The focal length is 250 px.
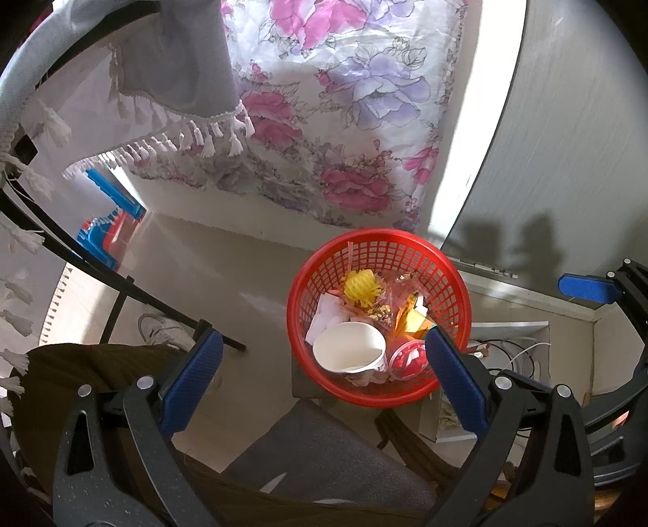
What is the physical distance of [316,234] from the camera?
0.707 m

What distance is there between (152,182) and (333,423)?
97.2 centimetres

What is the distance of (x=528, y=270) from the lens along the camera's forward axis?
53.7 centimetres

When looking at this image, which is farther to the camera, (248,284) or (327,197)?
(248,284)

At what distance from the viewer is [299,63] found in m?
0.225

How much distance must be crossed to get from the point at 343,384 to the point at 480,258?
0.542m

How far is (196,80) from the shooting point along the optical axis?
0.146 m

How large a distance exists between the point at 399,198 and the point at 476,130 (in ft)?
0.550

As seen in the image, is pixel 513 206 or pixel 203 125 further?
pixel 513 206

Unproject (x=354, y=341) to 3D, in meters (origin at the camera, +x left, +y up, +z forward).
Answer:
(-0.031, -0.089, 0.258)

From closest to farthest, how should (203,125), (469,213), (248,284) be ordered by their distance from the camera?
(203,125) → (469,213) → (248,284)

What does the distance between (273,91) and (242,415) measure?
0.750 meters

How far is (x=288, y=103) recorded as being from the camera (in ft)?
0.938

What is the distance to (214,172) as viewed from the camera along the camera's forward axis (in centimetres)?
47.8

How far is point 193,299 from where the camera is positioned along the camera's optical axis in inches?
30.54

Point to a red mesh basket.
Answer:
(409, 247)

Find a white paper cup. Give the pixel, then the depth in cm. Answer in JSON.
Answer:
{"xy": [350, 351], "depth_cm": 25.0}

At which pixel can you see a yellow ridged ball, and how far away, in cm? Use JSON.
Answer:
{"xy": [361, 286], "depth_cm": 29.4}

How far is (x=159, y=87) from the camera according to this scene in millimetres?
149

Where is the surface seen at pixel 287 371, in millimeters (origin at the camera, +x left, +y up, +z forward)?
(103, -312, 636)

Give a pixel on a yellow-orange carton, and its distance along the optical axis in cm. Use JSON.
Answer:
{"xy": [417, 320], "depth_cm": 29.5}

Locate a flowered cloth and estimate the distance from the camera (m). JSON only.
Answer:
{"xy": [357, 106], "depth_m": 0.246}
